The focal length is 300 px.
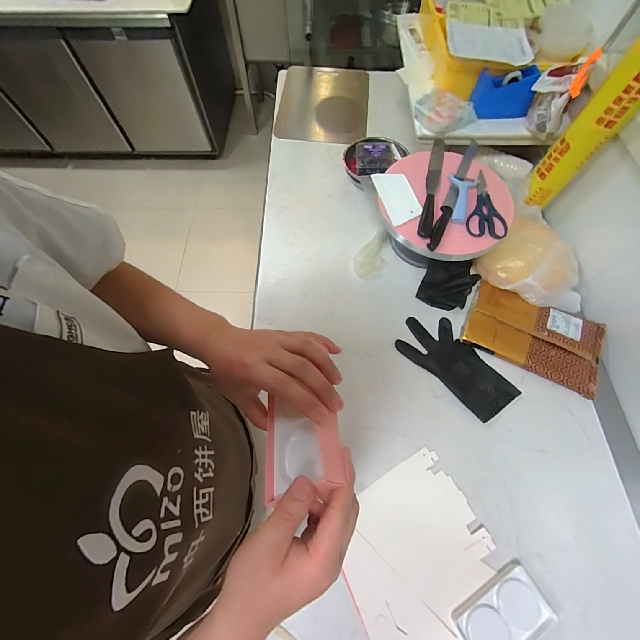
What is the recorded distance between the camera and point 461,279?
736mm

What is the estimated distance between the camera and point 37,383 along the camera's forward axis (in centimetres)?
19.0

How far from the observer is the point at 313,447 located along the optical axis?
285mm

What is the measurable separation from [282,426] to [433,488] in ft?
1.338

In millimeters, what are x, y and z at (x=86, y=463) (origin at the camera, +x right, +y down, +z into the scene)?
(-158, 97, 206)

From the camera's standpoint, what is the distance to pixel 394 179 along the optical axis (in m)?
0.684

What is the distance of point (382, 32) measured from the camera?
2086 mm

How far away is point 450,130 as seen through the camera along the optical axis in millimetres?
740

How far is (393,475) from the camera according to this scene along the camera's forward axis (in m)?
0.578

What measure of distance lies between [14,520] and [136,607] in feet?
0.388

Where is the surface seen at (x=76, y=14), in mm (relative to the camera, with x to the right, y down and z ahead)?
(-1165, -1462, 1451)

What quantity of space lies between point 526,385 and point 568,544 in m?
0.274

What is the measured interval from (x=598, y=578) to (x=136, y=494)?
0.735 m

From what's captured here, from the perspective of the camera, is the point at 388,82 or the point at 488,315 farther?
the point at 388,82

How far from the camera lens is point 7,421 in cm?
17.2

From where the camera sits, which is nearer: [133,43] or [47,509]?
[47,509]

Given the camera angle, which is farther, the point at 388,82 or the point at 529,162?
the point at 388,82

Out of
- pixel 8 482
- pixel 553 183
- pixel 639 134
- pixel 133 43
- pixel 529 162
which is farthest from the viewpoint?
pixel 133 43

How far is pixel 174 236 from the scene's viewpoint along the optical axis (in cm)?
192.5

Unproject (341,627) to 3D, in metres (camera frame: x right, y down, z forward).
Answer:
(0.035, 0.489, 0.483)

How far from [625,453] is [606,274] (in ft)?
1.270

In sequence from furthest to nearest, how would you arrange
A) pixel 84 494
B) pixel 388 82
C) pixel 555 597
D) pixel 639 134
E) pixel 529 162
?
pixel 388 82 > pixel 529 162 > pixel 639 134 > pixel 555 597 > pixel 84 494

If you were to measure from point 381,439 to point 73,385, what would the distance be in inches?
20.78
